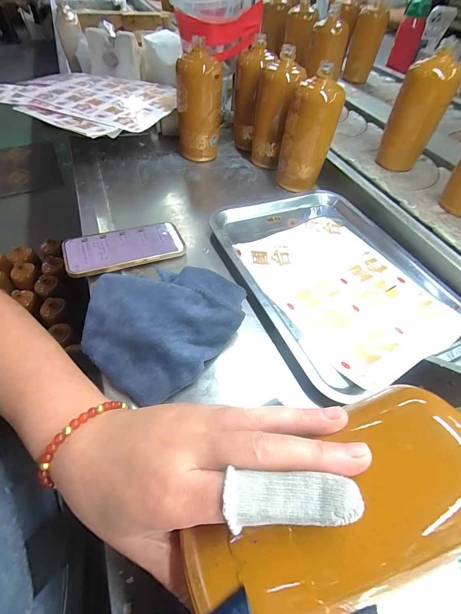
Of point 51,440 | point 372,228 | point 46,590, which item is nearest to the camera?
point 51,440

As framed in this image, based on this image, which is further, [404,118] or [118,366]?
[404,118]

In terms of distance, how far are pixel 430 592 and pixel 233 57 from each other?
851mm

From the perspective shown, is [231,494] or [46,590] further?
[46,590]

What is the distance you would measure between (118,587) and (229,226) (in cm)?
43.9

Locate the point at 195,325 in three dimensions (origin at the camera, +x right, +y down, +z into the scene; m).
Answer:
(-0.036, 0.019, 0.308)

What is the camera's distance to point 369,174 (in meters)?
0.581

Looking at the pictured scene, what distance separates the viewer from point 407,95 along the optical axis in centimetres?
52.0

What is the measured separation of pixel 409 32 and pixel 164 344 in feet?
4.732

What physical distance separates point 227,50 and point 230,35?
1.05 inches

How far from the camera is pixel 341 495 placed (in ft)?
0.423

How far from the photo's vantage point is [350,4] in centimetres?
103.1

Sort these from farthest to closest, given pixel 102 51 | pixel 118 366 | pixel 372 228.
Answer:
1. pixel 102 51
2. pixel 372 228
3. pixel 118 366

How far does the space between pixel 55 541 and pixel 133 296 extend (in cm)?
21.0

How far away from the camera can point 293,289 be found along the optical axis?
0.404m

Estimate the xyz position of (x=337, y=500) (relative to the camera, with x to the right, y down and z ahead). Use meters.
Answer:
(0.046, 0.084, 0.128)

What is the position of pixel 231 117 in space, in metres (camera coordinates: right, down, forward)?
(0.004, -0.473, 0.736)

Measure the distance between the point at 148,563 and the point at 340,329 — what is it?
0.997 feet

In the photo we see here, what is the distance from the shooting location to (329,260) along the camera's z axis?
45.0 centimetres

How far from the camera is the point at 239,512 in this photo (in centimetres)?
13.3

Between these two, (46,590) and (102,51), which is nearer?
(46,590)

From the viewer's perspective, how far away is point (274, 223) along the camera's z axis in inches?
19.83

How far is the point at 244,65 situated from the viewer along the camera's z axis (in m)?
0.609
